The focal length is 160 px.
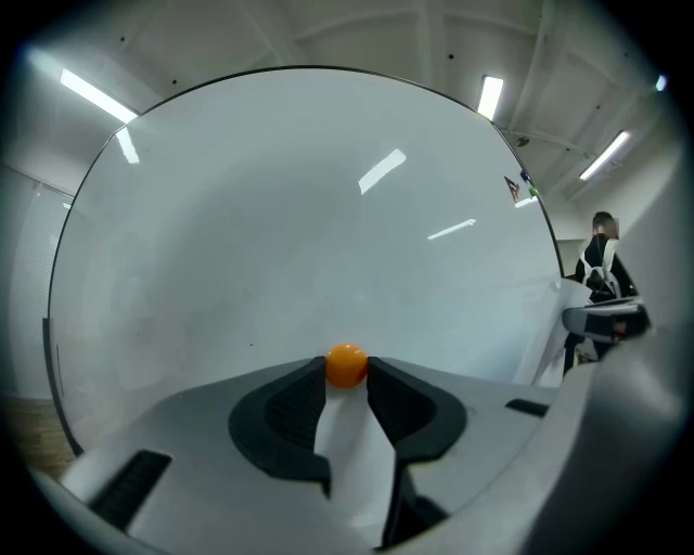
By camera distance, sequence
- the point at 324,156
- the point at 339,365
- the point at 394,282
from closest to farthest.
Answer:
the point at 339,365 → the point at 394,282 → the point at 324,156

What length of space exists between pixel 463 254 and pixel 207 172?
0.288 metres

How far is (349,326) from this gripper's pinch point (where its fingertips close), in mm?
20

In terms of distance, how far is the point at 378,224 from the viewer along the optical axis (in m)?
0.132

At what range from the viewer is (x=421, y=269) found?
0.427 ft

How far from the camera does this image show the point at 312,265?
0.118m

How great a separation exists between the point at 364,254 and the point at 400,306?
0.049 m

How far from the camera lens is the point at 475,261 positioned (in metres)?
0.142

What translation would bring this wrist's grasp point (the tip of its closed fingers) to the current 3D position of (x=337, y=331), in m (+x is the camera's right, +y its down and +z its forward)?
(-0.015, -0.016, 0.001)

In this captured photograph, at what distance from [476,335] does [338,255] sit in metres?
0.148

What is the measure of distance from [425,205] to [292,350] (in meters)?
0.173

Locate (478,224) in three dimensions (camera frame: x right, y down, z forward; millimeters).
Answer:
(151, -60, 154)

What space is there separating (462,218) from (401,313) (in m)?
0.128

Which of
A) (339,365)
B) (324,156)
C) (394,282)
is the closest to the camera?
(339,365)

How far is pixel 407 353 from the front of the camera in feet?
0.377

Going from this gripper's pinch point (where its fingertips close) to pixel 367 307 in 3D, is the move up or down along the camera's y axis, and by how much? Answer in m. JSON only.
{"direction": "up", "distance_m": 0.031}

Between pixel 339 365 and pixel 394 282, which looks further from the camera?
pixel 394 282

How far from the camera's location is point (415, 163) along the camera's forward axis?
158mm

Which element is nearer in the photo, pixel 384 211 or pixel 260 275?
pixel 260 275

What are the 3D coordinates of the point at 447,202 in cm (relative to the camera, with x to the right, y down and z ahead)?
(10.8, -8.1, 15.2)

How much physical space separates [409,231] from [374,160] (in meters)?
0.086

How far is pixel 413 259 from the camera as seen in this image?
0.429 feet

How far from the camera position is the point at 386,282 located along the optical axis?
0.123 m

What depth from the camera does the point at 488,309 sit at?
0.134m

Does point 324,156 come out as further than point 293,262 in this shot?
Yes

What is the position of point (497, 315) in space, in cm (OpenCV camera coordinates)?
(15.8, 4.1, 13.5)

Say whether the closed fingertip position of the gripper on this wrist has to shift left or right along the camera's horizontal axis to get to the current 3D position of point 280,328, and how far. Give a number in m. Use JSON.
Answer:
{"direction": "left", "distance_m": 0.054}
